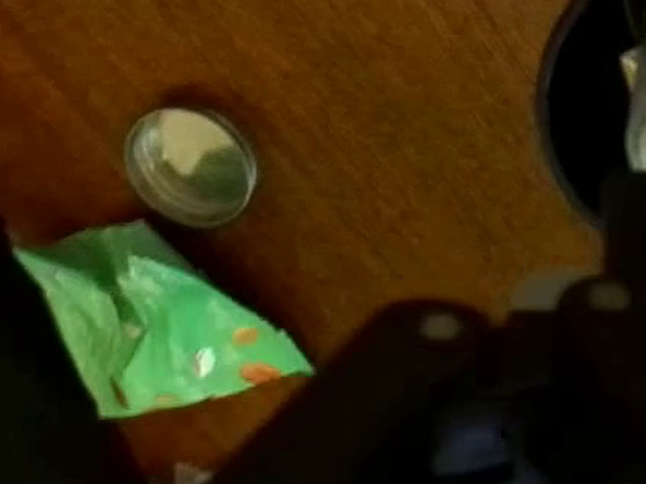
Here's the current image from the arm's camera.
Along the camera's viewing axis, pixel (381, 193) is 15 in out.
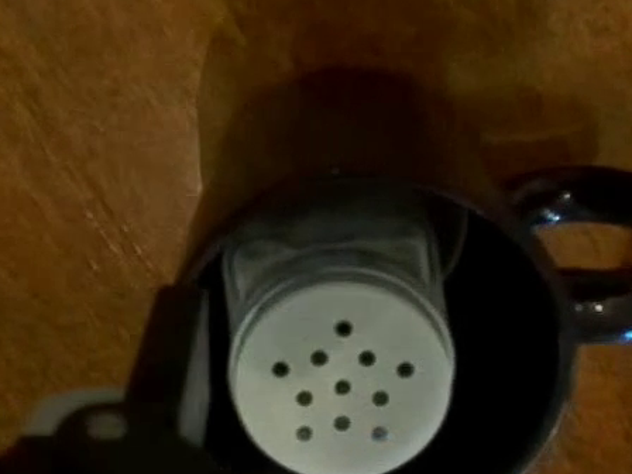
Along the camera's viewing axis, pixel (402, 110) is 9 in out.
